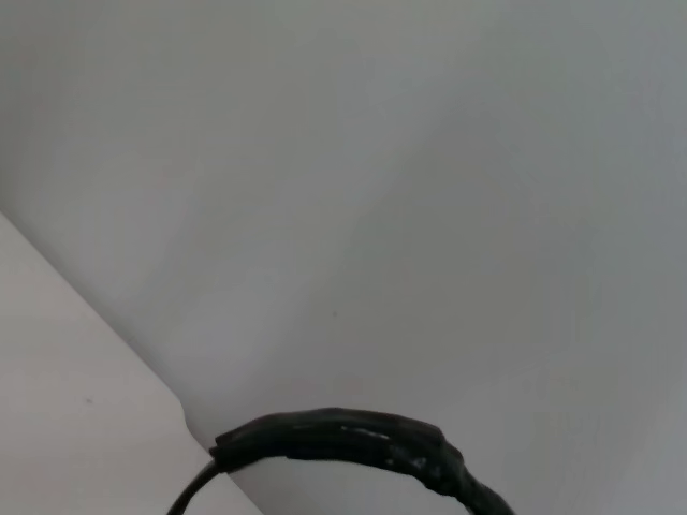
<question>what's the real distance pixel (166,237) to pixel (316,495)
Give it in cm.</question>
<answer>28.1</answer>
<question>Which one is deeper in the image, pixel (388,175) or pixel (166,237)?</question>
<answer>pixel (166,237)</answer>
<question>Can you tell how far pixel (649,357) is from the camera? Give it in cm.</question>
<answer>40.8</answer>
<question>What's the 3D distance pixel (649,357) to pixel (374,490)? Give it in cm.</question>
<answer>22.0</answer>
